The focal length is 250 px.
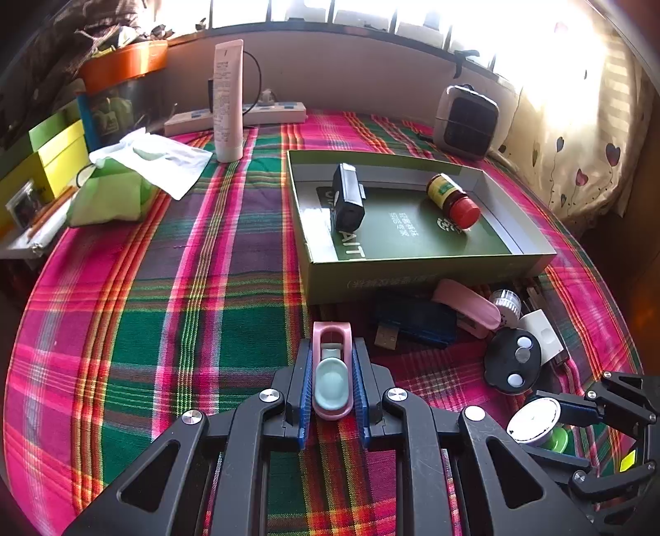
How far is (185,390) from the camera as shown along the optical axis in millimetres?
107

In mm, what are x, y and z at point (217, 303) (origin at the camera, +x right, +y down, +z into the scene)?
(-67, 14, 143)

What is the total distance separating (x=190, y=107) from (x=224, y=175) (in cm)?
42.8

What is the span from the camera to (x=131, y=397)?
97 mm

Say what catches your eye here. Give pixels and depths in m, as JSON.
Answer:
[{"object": "pink nail clipper", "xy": [332, 373], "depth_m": 0.108}, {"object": "green cardboard box", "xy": [417, 275], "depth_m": 0.144}, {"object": "red-capped bottle", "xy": [453, 201], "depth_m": 0.210}, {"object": "black battery", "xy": [347, 198], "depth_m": 0.176}]

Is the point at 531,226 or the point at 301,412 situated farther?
the point at 531,226

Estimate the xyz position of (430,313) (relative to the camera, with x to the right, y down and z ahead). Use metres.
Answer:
(0.058, 0.019, 0.138)

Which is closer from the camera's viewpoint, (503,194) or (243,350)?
(243,350)

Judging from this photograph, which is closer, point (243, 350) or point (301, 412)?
point (301, 412)

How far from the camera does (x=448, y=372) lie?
0.430 feet

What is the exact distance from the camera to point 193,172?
22.7 cm

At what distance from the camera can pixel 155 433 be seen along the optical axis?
0.291ft

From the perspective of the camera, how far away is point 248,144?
0.294m

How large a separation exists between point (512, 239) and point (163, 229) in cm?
35.0

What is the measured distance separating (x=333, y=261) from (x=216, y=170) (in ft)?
0.685

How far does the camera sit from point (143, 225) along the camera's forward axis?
179 millimetres

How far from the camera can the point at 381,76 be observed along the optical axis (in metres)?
0.433

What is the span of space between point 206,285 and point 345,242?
0.102 m
